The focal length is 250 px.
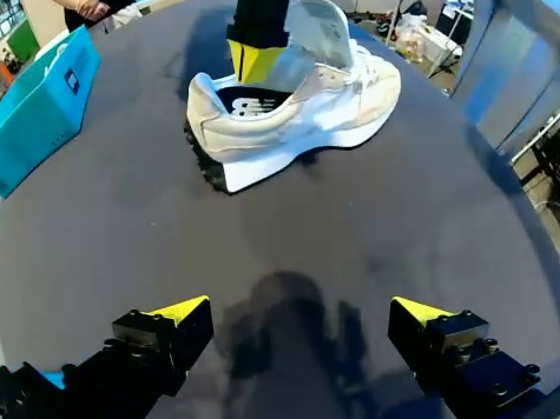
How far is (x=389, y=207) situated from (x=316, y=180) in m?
0.087

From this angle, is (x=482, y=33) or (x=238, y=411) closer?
(x=238, y=411)

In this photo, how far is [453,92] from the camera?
61.2cm

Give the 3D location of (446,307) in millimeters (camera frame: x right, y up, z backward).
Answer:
(169, -104, -201)

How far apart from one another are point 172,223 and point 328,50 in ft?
0.811

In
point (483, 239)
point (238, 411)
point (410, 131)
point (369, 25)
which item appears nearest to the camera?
point (238, 411)

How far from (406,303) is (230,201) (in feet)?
0.701

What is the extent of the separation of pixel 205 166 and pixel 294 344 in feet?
0.656

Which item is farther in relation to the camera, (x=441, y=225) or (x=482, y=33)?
(x=482, y=33)

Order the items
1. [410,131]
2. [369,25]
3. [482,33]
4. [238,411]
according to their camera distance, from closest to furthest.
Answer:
1. [238,411]
2. [410,131]
3. [482,33]
4. [369,25]

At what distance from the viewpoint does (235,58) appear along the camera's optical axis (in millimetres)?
169

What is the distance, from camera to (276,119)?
20.8cm

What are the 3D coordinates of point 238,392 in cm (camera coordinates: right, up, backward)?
(-4.2, -16.8, -18.2)

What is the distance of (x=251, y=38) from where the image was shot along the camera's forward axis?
143mm

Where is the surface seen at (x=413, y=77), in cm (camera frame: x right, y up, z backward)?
(23.8, 24.4, -36.0)

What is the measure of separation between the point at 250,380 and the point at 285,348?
47 millimetres

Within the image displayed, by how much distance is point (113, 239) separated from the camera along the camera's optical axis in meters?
0.253

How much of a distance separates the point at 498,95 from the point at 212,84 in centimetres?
68.6

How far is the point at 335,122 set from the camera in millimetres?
246

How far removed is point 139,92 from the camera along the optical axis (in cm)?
37.5

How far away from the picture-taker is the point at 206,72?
0.379m

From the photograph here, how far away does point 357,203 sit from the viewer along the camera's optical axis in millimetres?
258

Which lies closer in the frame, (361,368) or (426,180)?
(361,368)
